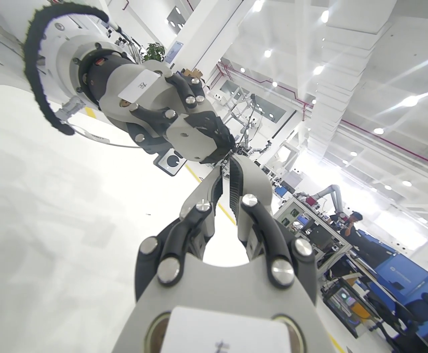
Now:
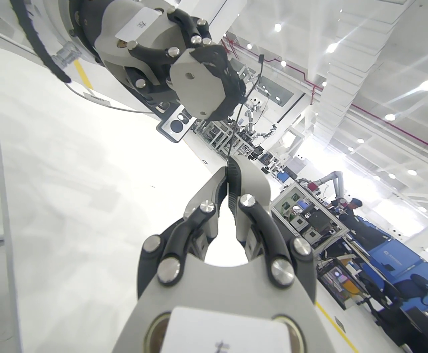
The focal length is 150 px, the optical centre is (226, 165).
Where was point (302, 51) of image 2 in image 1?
[291, 74]
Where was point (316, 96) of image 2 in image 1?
[308, 113]
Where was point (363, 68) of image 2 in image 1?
[348, 87]
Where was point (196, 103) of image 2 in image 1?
[190, 151]
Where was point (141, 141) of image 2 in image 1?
[138, 166]
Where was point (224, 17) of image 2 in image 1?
[218, 46]
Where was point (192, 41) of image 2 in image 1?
[187, 101]
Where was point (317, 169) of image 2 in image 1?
[314, 182]
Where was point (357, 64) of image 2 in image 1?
[343, 84]
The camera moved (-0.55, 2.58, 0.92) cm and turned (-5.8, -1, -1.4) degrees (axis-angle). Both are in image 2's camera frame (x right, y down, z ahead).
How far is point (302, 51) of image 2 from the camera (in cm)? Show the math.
Match in image 1: (291, 74)
Lens distortion: small
Without the rotation = (291, 74) rotated by (5.8, 1, 1.4) degrees = (301, 53)
Parallax in y = 53 − 51 = 2 px, too small to triangulate
Estimated depth ≈ 521.7 cm
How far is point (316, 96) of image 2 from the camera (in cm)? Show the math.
Match in image 1: (308, 113)
Lens distortion: small
Without the rotation = (308, 113) rotated by (5.8, 1, 1.4) degrees = (316, 97)
Parallax in y = 97 − 96 = 1 px, too small to triangulate
Estimated depth ≈ 609.4 cm
